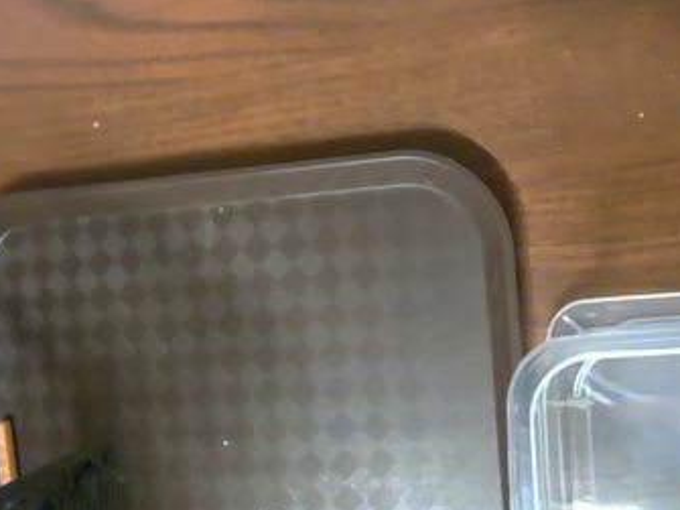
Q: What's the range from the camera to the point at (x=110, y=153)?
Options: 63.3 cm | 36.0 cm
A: 36.0 cm
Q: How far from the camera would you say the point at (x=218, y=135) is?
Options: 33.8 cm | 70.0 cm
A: 33.8 cm
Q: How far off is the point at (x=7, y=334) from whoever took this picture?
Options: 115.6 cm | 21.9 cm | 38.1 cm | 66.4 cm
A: 38.1 cm
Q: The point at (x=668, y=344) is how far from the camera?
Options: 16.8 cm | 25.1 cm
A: 25.1 cm
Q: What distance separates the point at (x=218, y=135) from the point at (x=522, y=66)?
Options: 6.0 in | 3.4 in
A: 6.0 in
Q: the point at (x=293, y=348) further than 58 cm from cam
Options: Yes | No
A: No
